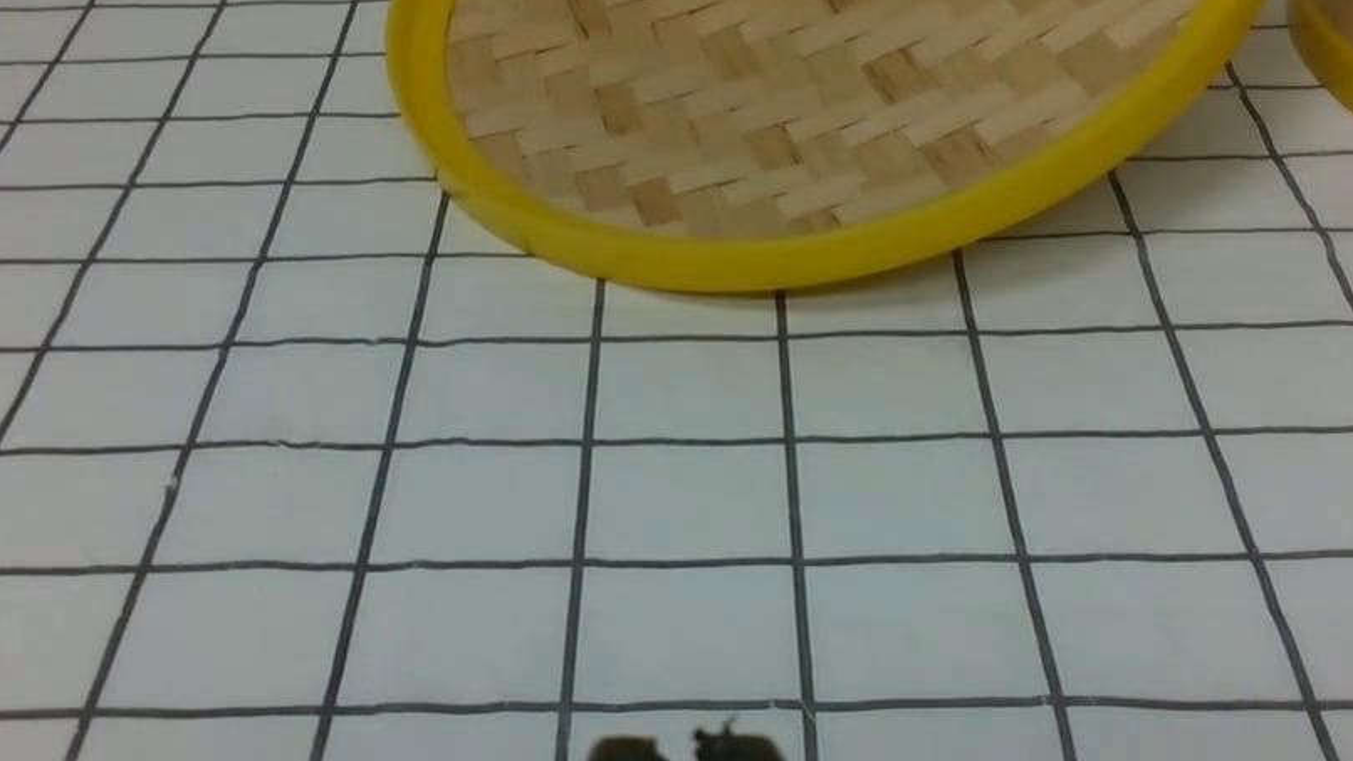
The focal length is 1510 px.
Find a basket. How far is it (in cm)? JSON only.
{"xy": [773, 62], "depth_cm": 45.5}
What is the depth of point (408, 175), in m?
0.448
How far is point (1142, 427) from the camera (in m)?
0.353
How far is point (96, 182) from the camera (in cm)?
45.2
